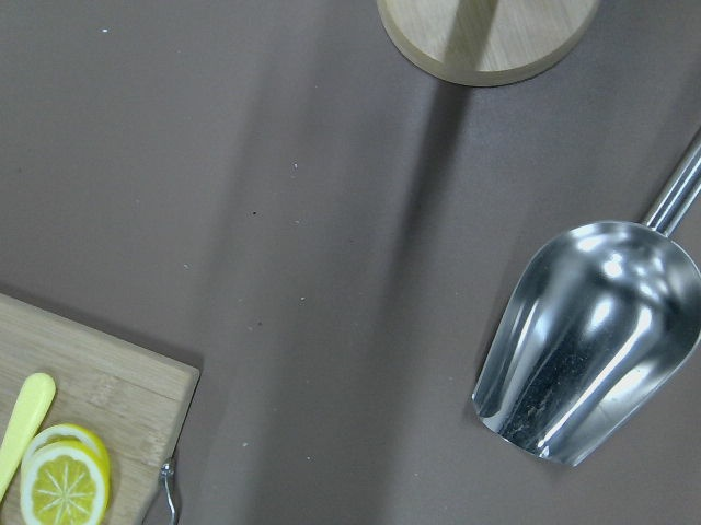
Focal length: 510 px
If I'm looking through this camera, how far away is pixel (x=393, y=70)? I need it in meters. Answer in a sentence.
The range from the camera to pixel (x=393, y=70) is 0.352 m.
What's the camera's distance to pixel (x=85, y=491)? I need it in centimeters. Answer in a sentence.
The estimated depth of pixel (x=85, y=491) from the camera is 31.3 cm.
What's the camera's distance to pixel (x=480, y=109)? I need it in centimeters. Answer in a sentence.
The range from the camera to pixel (x=480, y=109) is 34.2 cm.
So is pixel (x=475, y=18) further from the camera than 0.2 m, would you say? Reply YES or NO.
YES.
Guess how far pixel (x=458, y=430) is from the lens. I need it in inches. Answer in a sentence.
From the viewpoint of this photo, pixel (x=458, y=430) is 12.7 in away.
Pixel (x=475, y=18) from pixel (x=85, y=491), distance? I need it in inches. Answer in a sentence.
The direct distance between pixel (x=475, y=18) and pixel (x=85, y=491) works out to 15.4 in.
